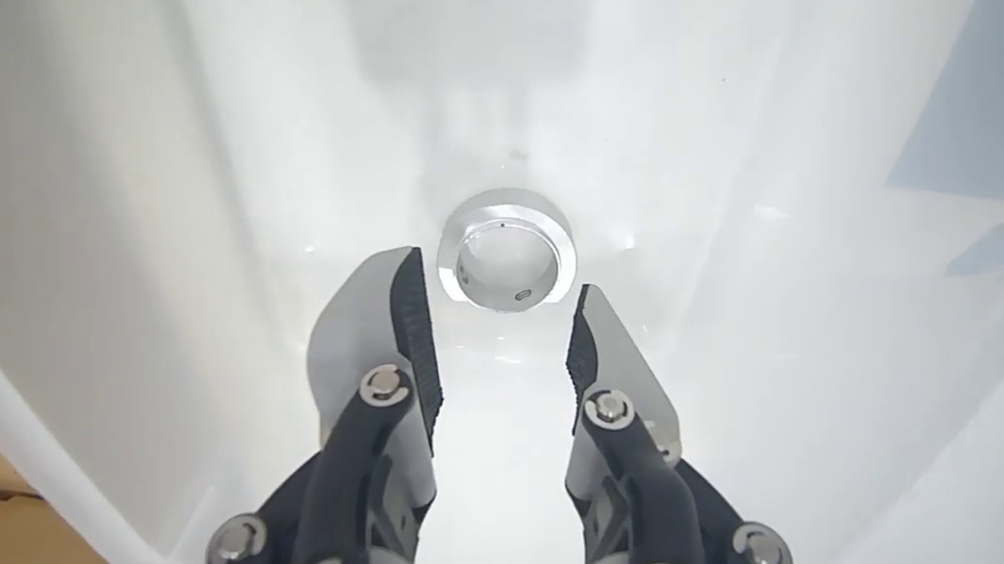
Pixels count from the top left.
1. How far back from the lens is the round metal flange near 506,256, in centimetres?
Its depth is about 16.4 cm.
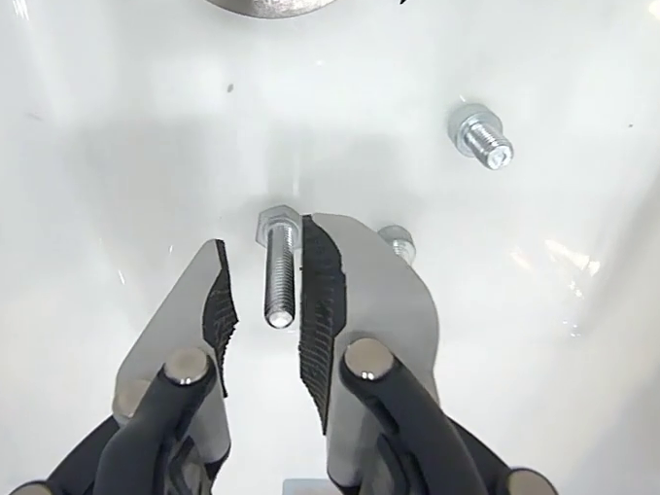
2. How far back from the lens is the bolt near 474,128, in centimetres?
Its depth is about 11.8 cm.
